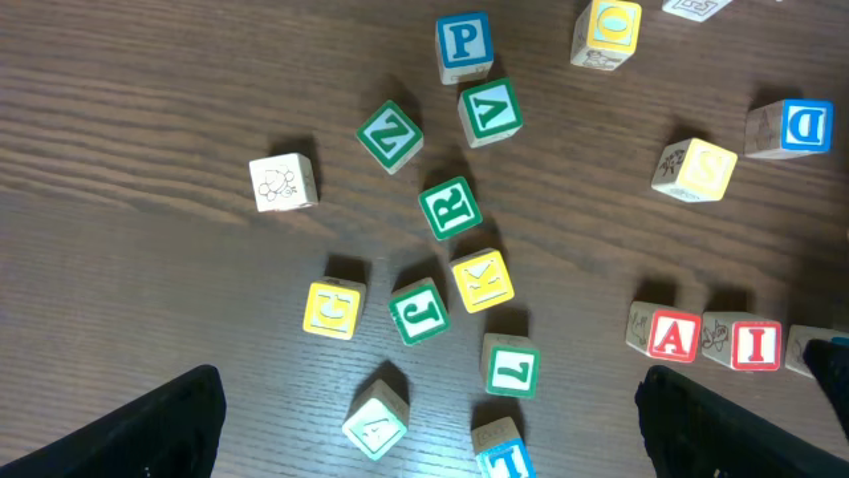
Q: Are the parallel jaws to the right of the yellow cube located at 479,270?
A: nope
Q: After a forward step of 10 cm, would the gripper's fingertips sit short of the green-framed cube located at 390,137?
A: yep
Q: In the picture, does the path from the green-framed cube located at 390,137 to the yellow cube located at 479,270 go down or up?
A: down
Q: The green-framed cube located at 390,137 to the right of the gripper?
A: nope
